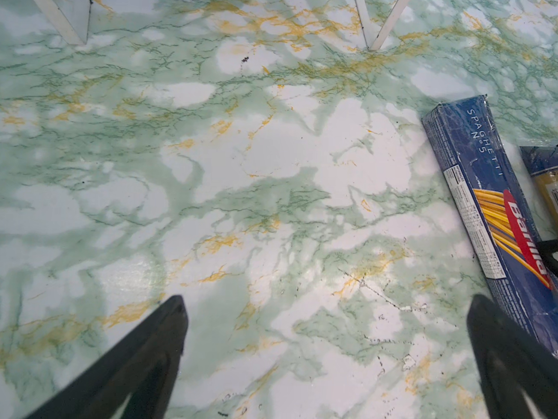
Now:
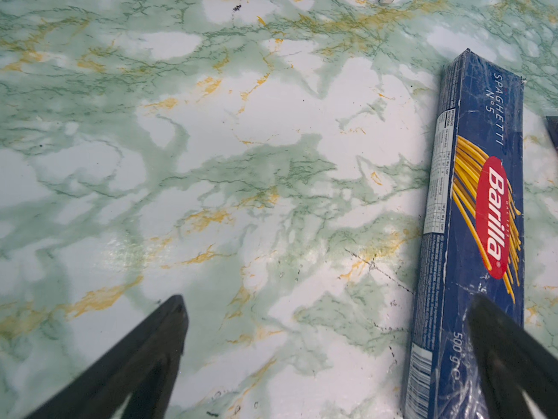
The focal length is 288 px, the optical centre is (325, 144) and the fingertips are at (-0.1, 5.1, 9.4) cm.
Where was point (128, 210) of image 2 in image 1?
[153, 236]
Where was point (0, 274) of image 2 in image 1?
[49, 291]
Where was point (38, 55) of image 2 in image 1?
[82, 106]
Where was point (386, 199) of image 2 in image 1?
[374, 223]
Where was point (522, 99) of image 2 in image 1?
[497, 131]
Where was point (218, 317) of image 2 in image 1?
[228, 328]
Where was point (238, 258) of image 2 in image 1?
[245, 277]
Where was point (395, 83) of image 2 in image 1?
[383, 120]
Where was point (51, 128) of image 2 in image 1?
[91, 167]
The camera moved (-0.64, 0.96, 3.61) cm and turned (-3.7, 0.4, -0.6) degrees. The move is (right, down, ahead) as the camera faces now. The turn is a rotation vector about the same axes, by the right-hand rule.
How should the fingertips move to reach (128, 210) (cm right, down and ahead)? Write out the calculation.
Match in image 1: (153, 236)
Lens distortion: small
Without the rotation = (153, 236) rotated by (3.7, -0.4, 0.6) degrees = (153, 214)
Shift in x = 153 - 128 = 25 px
Pixels from centre = 153 - 325 = -172 px
Depth = (focal length × move right - pixels from centre × move ahead) / shift = (288 × (-0.64) - (-172) × 3.61) / 25 = (-184.32 - (-620.92)) / 25 = 436.6 / 25 = 17.5 cm
Right of the camera ≈ -12.0 cm
Down from the camera ≈ 3.8 cm
From the fingertips = (right, down, depth) - fingertips = (-12.0, 3.8, 17.5) - (-0.1, 5.1, 9.4) = (-11.9, -1.3, 8.1) cm
Between the fingers? no
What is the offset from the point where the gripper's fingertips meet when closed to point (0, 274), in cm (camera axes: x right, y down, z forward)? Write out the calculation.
Match in image 1: (49, 291)
Lens distortion: small
Without the rotation = (49, 291) rotated by (3.7, -0.4, 0.6) degrees = (52, 266)
Shift in x = 52 - 0 = 52 px
Pixels from centre = 52 - 325 = -273 px
Depth = (focal length × move right - pixels from centre × move ahead) / shift = (288 × (-0.64) - (-273) × 3.61) / 52 = (-184.32 - (-985.53)) / 52 = 801.21 / 52 = 15.4 cm
Right of the camera ≈ -17.5 cm
Down from the camera ≈ 6.5 cm
From the fingertips = (right, down, depth) - fingertips = (-17.5, 6.5, 15.4) - (-0.1, 5.1, 9.4) = (-17.4, 1.4, 6.0) cm
Between the fingers? no
